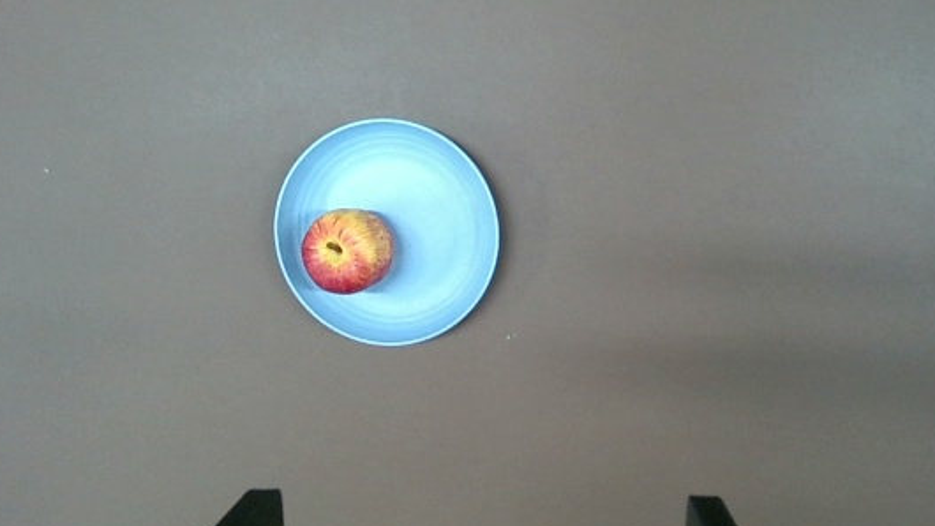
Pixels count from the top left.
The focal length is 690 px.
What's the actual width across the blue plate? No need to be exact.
Edge to edge, the blue plate spans 20 cm.
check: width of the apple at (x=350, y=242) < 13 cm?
Yep.
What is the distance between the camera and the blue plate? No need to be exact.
The camera is separated from the blue plate by 61 cm.
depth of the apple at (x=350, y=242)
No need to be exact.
The apple at (x=350, y=242) is at a depth of 56 cm.
